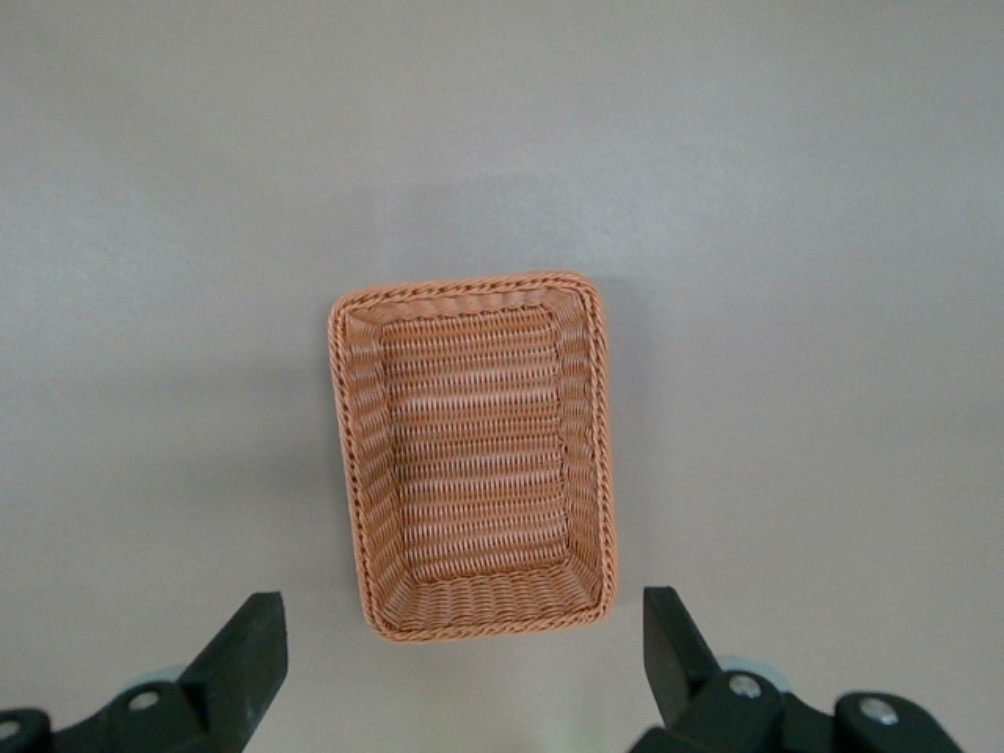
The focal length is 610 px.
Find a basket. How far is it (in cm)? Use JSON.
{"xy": [472, 454], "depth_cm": 61.2}
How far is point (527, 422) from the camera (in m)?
0.607
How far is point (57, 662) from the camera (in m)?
0.631
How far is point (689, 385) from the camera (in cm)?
60.6
